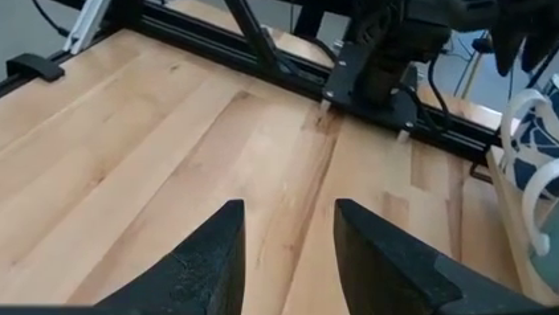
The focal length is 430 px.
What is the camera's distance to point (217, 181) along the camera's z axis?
1.357 feet

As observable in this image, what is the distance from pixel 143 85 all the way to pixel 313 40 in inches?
13.33

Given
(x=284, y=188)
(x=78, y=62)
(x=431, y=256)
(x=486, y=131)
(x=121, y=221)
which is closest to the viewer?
(x=431, y=256)

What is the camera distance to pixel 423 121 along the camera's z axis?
580 millimetres

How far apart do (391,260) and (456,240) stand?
0.407m

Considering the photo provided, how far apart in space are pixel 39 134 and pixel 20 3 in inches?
77.60

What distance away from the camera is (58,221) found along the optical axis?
330 millimetres

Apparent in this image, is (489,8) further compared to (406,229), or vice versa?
(406,229)

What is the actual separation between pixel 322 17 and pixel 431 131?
15.83 inches

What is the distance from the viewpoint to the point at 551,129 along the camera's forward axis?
0.408 metres

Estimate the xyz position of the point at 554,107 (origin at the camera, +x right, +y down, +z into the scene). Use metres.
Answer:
(0.255, -0.047, 0.408)

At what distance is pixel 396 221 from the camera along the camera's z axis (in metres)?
0.442

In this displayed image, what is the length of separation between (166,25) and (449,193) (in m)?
0.441

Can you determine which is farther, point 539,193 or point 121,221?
point 539,193

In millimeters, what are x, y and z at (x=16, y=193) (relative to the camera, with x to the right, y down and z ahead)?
(-216, 30, 338)

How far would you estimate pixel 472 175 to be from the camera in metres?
0.544

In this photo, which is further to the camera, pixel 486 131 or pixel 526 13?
pixel 486 131

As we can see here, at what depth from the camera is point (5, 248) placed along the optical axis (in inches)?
11.83

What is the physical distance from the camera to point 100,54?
0.530 meters

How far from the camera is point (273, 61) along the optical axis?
0.574 meters

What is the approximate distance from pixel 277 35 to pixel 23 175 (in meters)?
0.480

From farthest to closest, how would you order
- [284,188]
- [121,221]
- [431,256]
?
[284,188] > [121,221] > [431,256]

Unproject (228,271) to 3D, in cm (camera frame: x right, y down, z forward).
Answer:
(-0.9, 1.9, 7.2)
